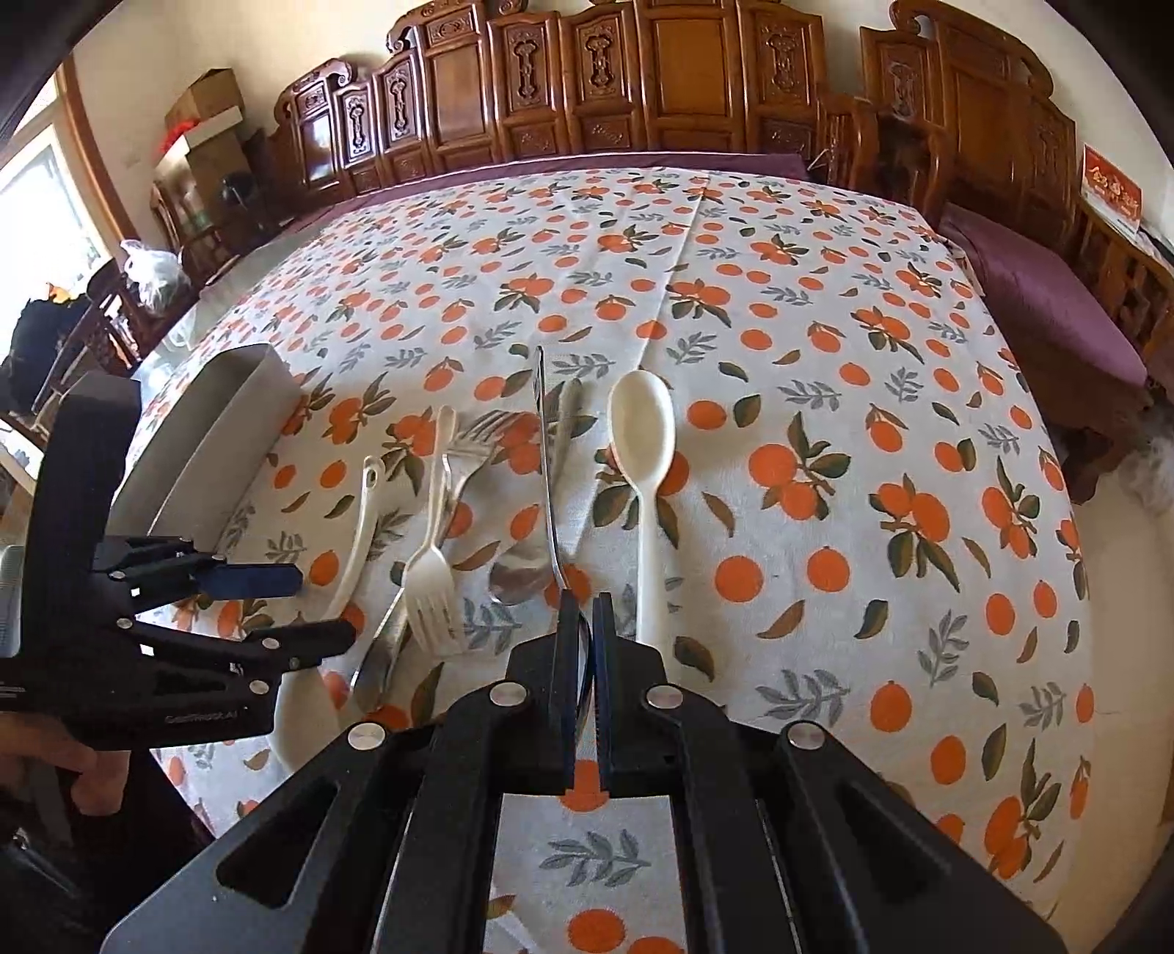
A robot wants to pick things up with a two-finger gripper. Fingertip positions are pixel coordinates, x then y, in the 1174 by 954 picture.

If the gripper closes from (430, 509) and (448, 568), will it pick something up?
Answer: No

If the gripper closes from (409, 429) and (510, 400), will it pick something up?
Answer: No

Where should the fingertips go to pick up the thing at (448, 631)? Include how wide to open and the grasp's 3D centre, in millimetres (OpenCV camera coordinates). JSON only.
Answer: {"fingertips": [[407, 536], [473, 539]], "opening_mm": 37, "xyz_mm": [-70, 21, 210]}

